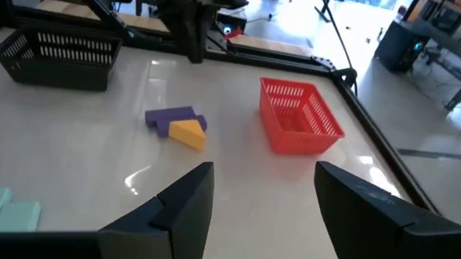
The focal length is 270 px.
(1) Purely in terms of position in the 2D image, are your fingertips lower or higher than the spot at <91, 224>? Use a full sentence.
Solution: In the 2D image, the fingertips appear higher than the spot at <91, 224>.
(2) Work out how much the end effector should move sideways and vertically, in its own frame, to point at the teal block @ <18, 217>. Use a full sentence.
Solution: Aligning the claw with the teal block @ <18, 217> in the tool frame takes 229 millimetres left and 115 millimetres down.
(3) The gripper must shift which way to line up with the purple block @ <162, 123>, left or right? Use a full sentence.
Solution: Relative to the gripper, the purple block @ <162, 123> is on the left.
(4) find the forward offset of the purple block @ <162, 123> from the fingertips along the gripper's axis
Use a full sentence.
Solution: The forward offset of the purple block @ <162, 123> from the gripper's fingertips along the gripper's axis is 278 millimetres.
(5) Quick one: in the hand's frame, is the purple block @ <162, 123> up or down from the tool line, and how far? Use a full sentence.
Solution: For the arm to point straight at the purple block @ <162, 123>, its up/down shift in the gripper frame is 74 millimetres down.
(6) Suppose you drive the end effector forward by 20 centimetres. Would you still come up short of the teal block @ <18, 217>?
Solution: No
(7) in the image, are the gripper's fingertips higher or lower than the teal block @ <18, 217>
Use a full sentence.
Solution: In the image, the gripper's fingertips appear higher than the teal block @ <18, 217>.
